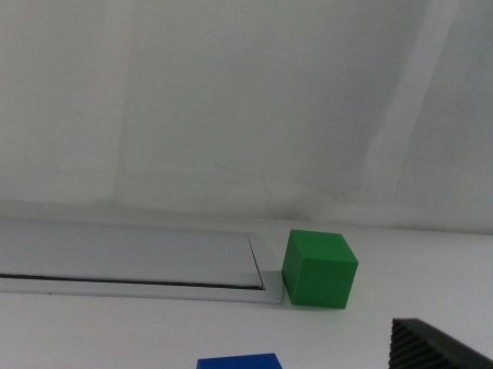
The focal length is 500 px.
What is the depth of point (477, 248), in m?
0.573
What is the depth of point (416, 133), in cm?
57.3
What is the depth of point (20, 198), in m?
0.563
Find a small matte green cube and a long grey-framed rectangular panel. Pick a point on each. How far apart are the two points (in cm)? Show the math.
Small matte green cube: pixel (320, 268), depth: about 42.6 cm
Long grey-framed rectangular panel: pixel (82, 260), depth: about 45.6 cm
Offset across the image: about 21.1 cm
Depth offset = 45.6 - 42.6 = 3.0 cm
Straight-line distance = sqrt(offset across the image^2 + depth offset^2) = sqrt(21.1^2 + 3.0^2) = 21.3 cm
